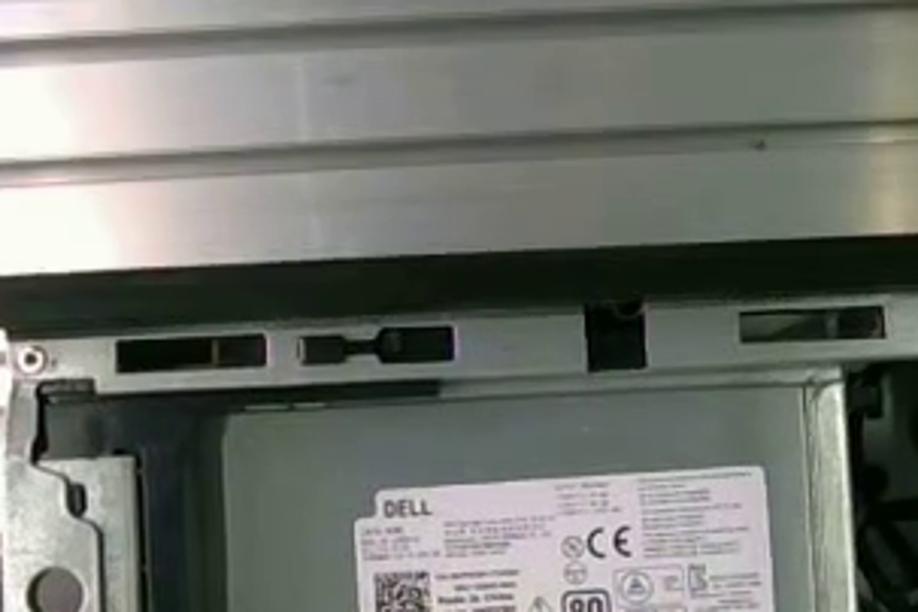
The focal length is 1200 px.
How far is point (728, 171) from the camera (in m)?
0.388
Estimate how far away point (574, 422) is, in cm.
22.3
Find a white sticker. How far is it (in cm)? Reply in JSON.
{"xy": [577, 589], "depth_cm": 22.3}
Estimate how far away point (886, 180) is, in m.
0.389
